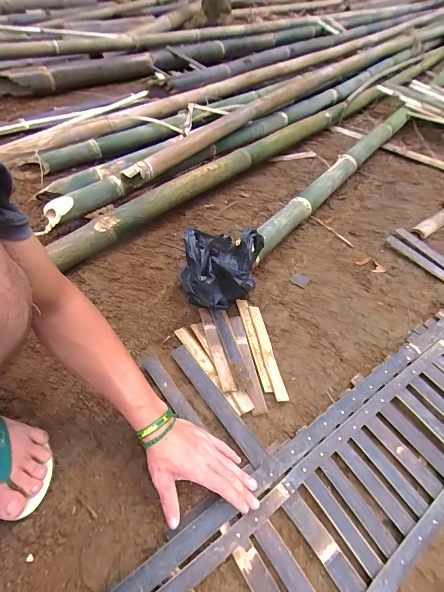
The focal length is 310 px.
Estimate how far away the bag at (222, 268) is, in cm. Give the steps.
Edges: (184, 245), (264, 245)
Actual size ≈ 16.2 cm
Size in pixels = 264 − 184 = 80 px
Distance = focal length × actual size / size in pixels = 310 × 16.2 / 80 = 62.8 cm
